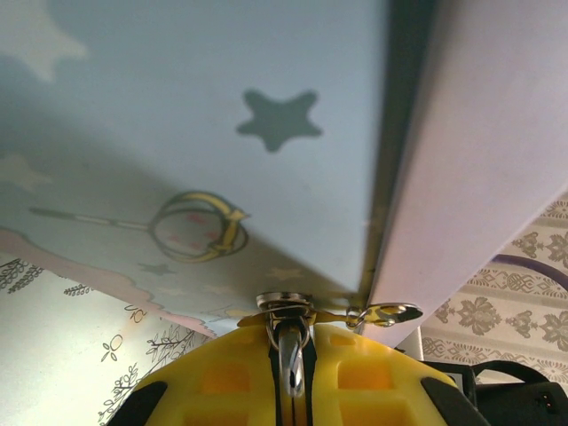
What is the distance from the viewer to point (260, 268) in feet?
0.223

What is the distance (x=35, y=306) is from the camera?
0.294ft

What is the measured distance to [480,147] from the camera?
42 millimetres

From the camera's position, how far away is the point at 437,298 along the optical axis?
79 millimetres

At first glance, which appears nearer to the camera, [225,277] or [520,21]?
[520,21]

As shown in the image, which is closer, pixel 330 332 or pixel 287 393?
pixel 287 393

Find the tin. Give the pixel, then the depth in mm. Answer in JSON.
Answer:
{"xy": [222, 133], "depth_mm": 41}

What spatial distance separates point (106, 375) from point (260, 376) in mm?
83

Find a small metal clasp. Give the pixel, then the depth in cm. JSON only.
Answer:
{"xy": [388, 312], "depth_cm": 8.3}

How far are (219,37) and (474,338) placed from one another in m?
0.725

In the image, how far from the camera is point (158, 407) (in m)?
0.056

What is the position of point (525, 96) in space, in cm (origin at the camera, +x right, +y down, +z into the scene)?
(2.5, -1.2, 3.6)

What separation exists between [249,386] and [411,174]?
0.157 feet

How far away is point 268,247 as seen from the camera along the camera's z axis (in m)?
0.061

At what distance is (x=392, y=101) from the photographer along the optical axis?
0.124 ft

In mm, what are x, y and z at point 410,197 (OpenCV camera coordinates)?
(18, -2, 49)

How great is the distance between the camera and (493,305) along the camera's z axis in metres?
0.622

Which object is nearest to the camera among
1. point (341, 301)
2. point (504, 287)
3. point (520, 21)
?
point (520, 21)

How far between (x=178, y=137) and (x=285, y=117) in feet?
0.044

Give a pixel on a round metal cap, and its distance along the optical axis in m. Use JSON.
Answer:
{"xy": [284, 299], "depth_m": 0.076}
